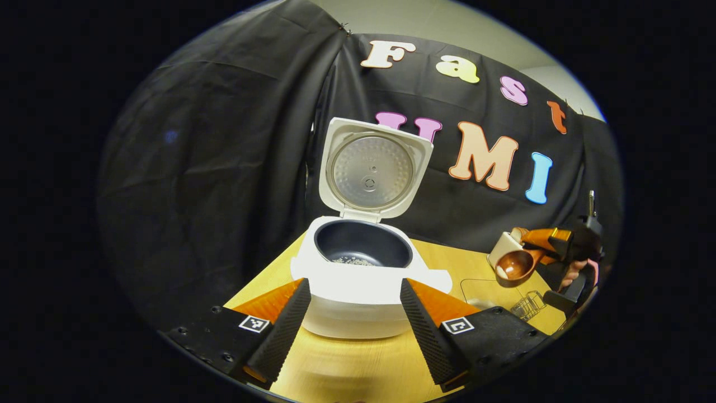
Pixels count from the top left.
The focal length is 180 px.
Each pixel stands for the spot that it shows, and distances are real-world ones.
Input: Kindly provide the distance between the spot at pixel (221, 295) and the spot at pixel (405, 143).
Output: 85 centimetres
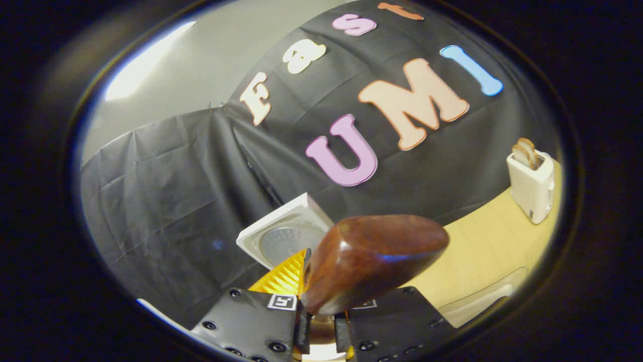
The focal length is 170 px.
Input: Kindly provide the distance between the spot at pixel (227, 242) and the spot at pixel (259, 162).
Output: 49 centimetres
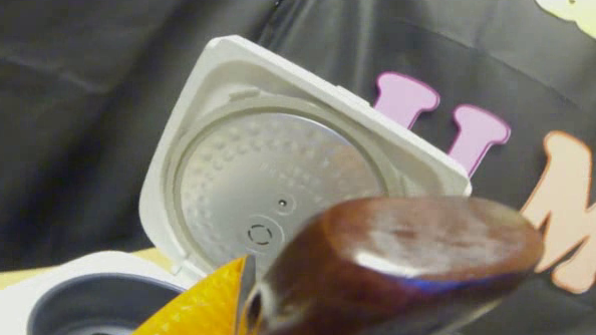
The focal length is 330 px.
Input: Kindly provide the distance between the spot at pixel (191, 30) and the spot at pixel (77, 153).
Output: 35 centimetres
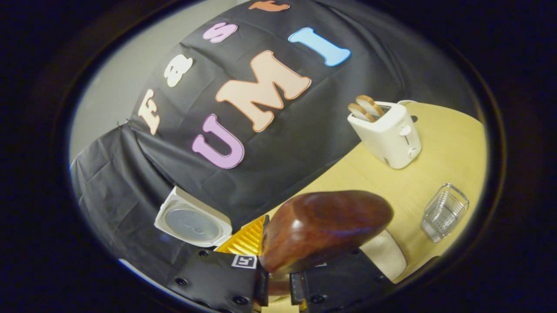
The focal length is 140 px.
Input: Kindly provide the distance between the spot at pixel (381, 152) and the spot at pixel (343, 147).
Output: 33 centimetres
